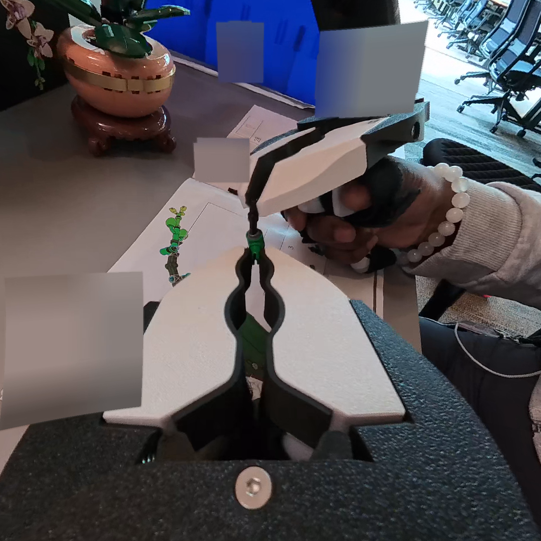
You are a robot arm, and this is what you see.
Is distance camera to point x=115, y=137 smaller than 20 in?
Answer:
Yep
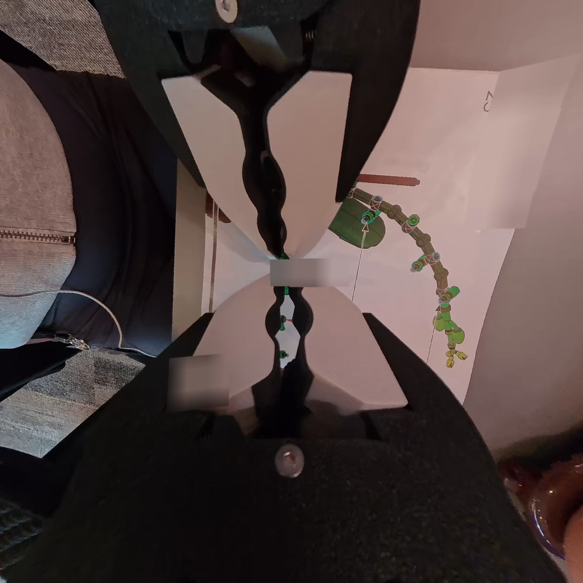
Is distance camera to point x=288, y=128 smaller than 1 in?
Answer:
Nope
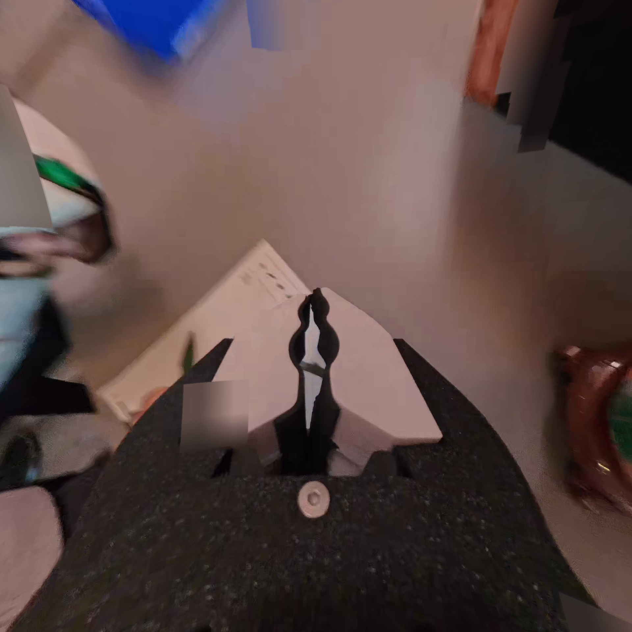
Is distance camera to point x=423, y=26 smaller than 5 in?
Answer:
Nope
